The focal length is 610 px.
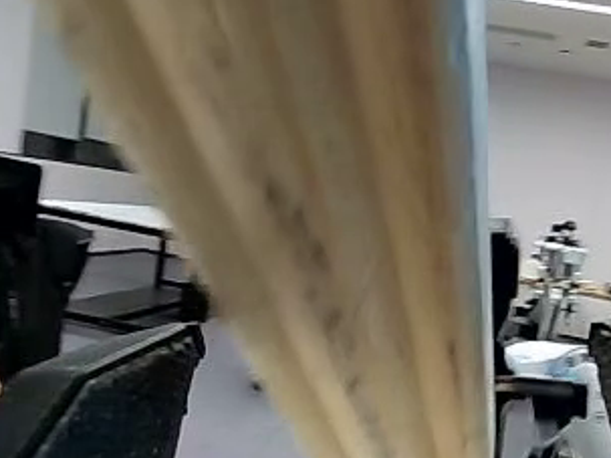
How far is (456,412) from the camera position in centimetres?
10.4

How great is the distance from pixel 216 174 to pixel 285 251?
14 mm

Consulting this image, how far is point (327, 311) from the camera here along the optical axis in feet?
0.297

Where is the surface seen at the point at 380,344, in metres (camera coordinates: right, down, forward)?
(0.012, 0.018, 0.094)

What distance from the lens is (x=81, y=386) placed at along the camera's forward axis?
0.069m

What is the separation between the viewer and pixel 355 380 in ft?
0.328

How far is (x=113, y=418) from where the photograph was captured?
0.238 ft

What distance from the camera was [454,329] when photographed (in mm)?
91

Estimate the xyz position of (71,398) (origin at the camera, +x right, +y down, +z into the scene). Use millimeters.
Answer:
(-25, 18, 67)

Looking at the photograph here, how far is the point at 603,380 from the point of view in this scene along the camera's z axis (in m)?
0.089

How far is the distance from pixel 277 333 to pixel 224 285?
0.012 m

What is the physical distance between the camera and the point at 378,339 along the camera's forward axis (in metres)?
0.093

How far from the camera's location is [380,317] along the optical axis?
9.1cm

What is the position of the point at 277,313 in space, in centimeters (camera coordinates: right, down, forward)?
(-0.4, 1.3, 9.3)
